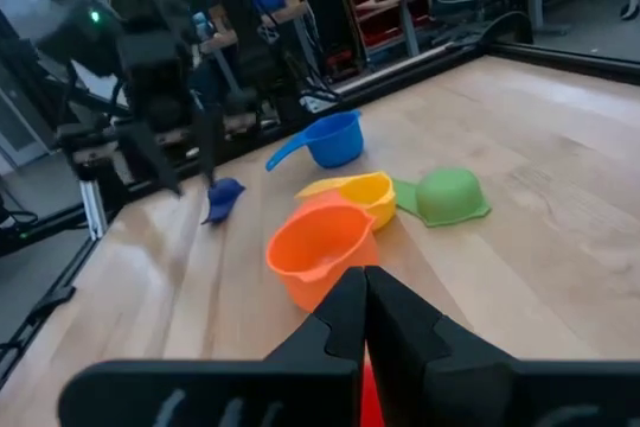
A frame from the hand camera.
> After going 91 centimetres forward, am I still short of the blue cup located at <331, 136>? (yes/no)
No
